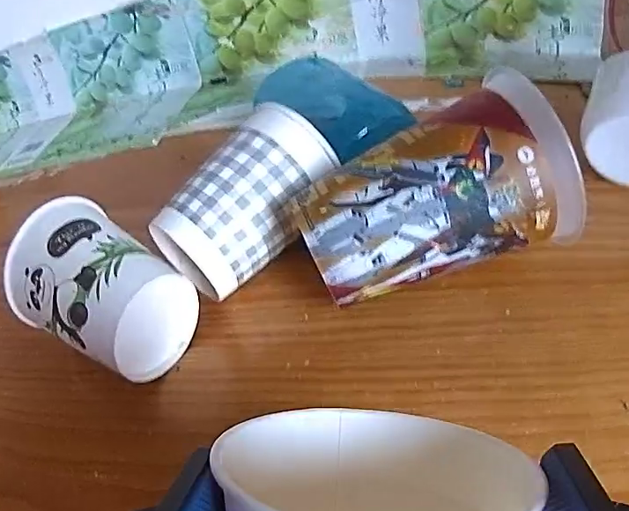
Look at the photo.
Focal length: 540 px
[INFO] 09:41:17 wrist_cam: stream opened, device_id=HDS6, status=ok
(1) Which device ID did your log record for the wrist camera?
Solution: The device ID recorded is HDS6.
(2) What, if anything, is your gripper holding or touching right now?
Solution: My gripper is holding a white cup between its jaws.
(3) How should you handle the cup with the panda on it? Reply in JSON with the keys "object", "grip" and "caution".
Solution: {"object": "cup with a panda print", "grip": "close gently around the sides", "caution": "it is lying on its side and could roll or be crushed if squeezed hard"}
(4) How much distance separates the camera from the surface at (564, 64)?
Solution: 15.6 inches
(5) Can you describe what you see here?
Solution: Several disposable-looking cups, with panda, checked and colourful printed designs among them, lie on a wooden surface in front of packaging printed with green fruit, with a pale cup between dark gripper jaws in the foreground.
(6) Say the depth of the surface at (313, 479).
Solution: 4.6 inches
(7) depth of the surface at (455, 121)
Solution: 8.6 inches
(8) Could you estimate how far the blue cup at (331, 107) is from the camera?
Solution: 11.2 inches
